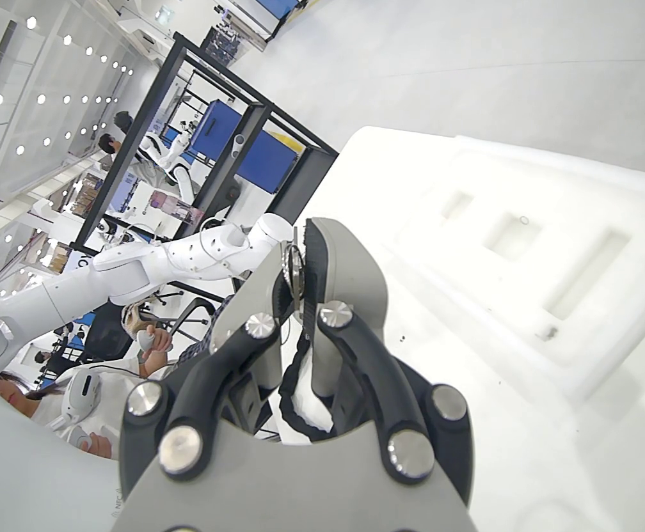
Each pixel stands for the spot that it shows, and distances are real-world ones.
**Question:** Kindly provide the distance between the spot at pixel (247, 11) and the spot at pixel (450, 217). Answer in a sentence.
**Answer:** In the real scene, the spot at pixel (247, 11) and the spot at pixel (450, 217) are separated by 5.83 meters, point to point.

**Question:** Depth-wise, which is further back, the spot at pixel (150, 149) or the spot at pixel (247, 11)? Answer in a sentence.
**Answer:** Seen from the camera, of the spot at pixel (150, 149) and the spot at pixel (247, 11) the further one is the spot at pixel (247, 11).

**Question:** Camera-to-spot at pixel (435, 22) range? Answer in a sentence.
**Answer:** In camera coordinates, the spot at pixel (435, 22) has a depth of 1.73 meters.

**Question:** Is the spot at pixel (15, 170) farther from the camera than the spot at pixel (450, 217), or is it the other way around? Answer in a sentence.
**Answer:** Between the spot at pixel (15, 170) and the spot at pixel (450, 217), the greater distance from the camera belongs to the spot at pixel (15, 170).

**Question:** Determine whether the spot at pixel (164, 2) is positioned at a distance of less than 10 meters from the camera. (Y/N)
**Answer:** Y.

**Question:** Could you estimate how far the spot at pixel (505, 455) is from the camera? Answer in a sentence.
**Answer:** The camera is separated from the spot at pixel (505, 455) by 0.32 meters.

